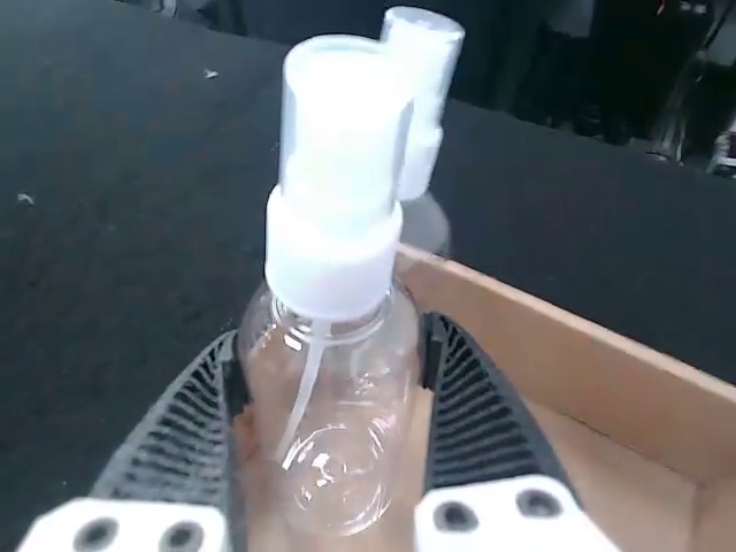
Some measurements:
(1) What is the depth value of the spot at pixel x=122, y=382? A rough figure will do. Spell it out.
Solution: Twenty-two centimetres.
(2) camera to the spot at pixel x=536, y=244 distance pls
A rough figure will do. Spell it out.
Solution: Twenty-seven centimetres.
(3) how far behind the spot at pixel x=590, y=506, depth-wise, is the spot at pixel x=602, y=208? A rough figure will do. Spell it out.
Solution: Ten centimetres.
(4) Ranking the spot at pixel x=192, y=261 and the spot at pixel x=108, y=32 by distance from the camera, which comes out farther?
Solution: The spot at pixel x=108, y=32.
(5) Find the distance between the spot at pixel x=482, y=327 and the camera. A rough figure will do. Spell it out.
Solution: Eighteen centimetres.
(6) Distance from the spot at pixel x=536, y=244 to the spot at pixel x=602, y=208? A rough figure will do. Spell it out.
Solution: Five centimetres.
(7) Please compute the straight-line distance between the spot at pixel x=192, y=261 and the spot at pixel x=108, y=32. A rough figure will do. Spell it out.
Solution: Twenty-seven centimetres.
